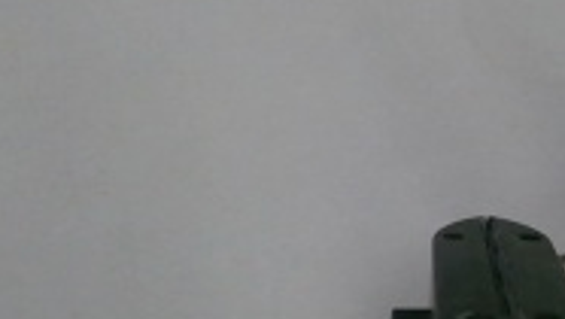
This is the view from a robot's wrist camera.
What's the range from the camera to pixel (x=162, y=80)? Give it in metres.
Approximately 0.14 metres.
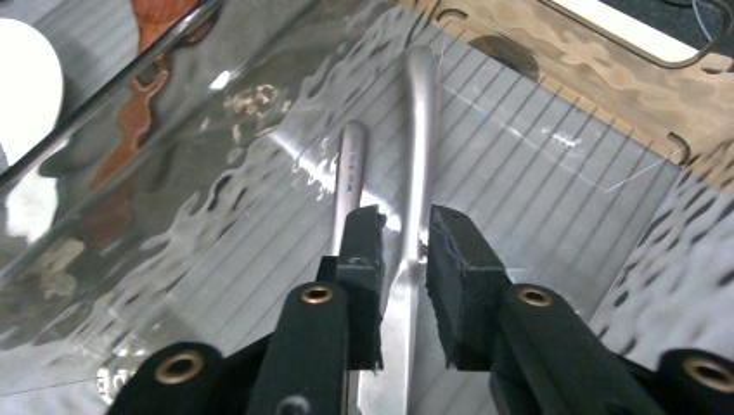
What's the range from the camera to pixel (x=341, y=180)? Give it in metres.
Approximately 0.18 metres.
